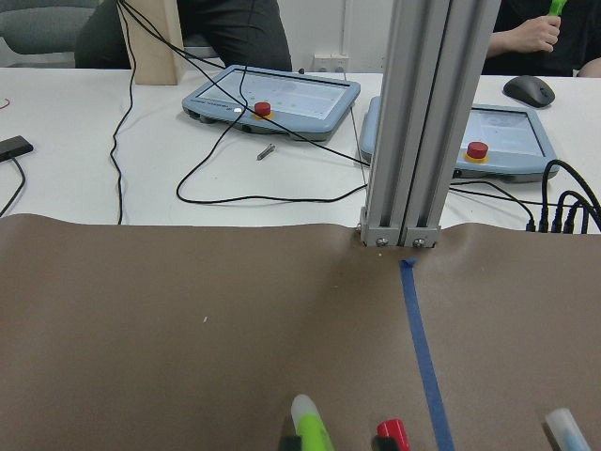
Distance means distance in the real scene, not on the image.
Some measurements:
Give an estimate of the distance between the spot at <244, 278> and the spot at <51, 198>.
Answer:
Approximately 41.5cm
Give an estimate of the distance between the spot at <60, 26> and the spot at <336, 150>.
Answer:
Approximately 178.4cm
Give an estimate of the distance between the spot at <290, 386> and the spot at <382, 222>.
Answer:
Approximately 16.0cm
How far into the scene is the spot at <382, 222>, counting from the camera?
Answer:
Approximately 37.5cm
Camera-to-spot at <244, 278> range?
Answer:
Approximately 36.5cm
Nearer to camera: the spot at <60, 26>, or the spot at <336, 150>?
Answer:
The spot at <336, 150>
